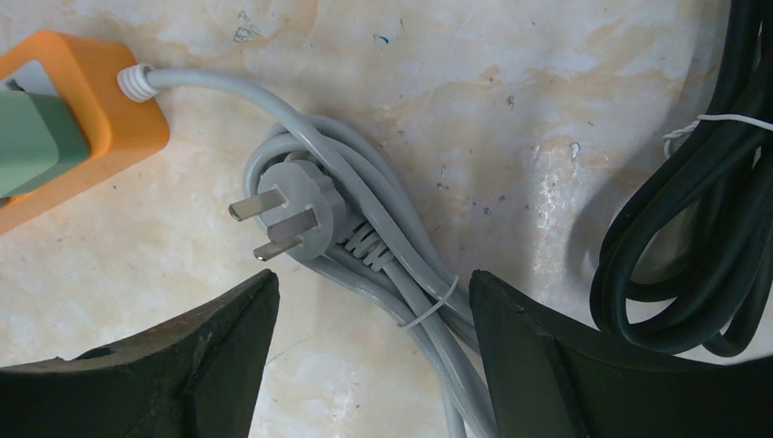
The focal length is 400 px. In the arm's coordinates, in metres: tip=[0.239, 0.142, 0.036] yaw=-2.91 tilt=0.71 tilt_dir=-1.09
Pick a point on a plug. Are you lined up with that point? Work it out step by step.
Plug: pixel (302, 212)
Going straight down, the gripper lands at: (377, 274)
Gap right in the image ≈ -0.021 m
Gap up in the image ≈ 0.027 m
Image right, in the arm's axes = (cos(yaw), sin(yaw)) = (cos(-2.91), sin(-2.91)) = (-0.973, -0.230)
Image up, in the arm's axes = (-sin(yaw), cos(yaw)) = (0.230, -0.973)
Move = gap right * image right + gap up * image up = -0.021 * (-0.973, -0.230) + 0.027 * (0.230, -0.973) = (0.027, -0.021) m
Goal = tip + move = (0.239, 0.142) + (0.027, -0.021) = (0.266, 0.121) m
Length of the move = sqrt(0.027^2 + (-0.021)^2) = 0.034 m
Lined up (within 0.02 m)? 0.034 >= 0.02, so no
